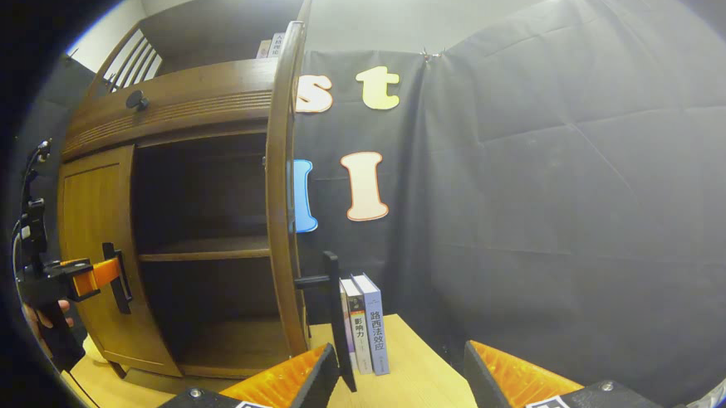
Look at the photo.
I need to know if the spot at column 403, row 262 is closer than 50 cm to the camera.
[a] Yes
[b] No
b
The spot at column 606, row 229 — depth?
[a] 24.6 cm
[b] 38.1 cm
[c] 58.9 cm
b
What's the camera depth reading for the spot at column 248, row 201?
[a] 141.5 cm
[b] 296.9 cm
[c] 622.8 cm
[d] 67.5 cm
d
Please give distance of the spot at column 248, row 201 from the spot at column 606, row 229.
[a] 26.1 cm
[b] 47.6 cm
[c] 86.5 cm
c
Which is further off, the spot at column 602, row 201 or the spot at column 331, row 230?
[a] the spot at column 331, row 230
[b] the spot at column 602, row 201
a
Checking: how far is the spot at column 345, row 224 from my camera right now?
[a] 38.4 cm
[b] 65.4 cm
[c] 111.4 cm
c
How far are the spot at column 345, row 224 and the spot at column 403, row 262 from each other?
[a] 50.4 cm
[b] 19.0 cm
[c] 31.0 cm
c
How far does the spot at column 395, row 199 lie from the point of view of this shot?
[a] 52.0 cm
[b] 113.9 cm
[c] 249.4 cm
b
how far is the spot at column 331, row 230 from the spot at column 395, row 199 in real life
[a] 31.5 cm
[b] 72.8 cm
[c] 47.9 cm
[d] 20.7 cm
a
